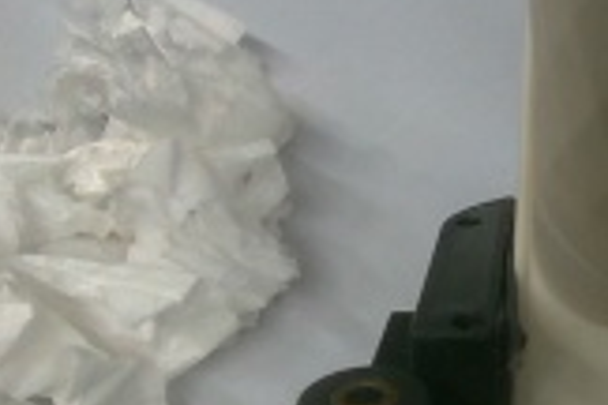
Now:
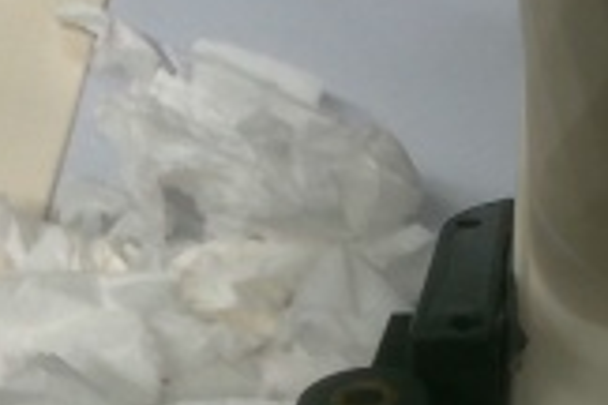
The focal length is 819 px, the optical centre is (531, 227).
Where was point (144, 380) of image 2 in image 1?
[4, 235]
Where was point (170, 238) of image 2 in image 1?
[81, 139]
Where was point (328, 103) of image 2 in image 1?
[248, 43]
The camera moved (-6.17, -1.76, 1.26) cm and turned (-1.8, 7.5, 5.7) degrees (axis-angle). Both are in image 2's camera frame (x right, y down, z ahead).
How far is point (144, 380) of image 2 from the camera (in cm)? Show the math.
In image 1: (4, 235)
Lens distortion: small
Corrected for the turn = (4, 235) rotated by (1.8, -7.5, -5.7) degrees = (-159, 272)
Shift in x = -159 - 144 = -303 px
Pixels from centre = -159 - 531 = -690 px
Depth = (focal length * move right - pixels from centre * move ahead) / shift = (819 * (-6.17) - (-690) * 1.26) / (-303) = (-5053.23 - (-869.4)) / (-303) = -4183.83 / (-303) = 13.8 cm
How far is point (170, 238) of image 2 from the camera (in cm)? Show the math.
In image 1: (81, 139)
Lens distortion: small
Corrected for the turn = (81, 139) rotated by (1.8, -7.5, -5.7) degrees = (-81, 159)
Shift in x = -81 - 170 = -251 px
Pixels from centre = -81 - 531 = -612 px
Depth = (focal length * move right - pixels from centre * move ahead) / shift = (819 * (-6.17) - (-612) * 1.26) / (-251) = (-5053.23 - (-771.12)) / (-251) = -4282.11 / (-251) = 17.1 cm
